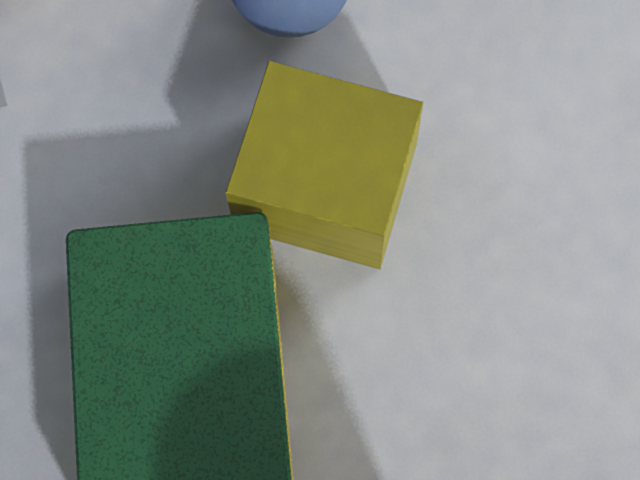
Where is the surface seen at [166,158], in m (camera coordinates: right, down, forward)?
(-0.052, -0.028, 0.475)

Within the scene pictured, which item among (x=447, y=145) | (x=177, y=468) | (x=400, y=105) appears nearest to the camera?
(x=177, y=468)

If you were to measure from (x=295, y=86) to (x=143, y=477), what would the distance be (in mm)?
129

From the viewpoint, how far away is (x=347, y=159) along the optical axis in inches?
16.99

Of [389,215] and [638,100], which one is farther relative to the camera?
[638,100]

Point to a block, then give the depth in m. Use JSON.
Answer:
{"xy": [325, 162], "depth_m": 0.431}

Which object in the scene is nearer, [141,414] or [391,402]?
[141,414]

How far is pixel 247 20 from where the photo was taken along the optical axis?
469 millimetres

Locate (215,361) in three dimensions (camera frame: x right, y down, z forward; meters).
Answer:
(-0.031, 0.036, 0.418)

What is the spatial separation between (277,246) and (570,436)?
114 millimetres

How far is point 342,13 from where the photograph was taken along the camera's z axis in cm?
48.9

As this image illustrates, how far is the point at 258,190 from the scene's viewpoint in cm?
42.9

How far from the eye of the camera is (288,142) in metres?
0.433

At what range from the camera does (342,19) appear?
0.488 meters

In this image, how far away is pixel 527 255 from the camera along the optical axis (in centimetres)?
46.4

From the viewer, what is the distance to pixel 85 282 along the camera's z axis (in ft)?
1.396

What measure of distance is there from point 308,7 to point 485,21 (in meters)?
0.070

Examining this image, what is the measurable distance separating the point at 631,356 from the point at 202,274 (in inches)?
5.63
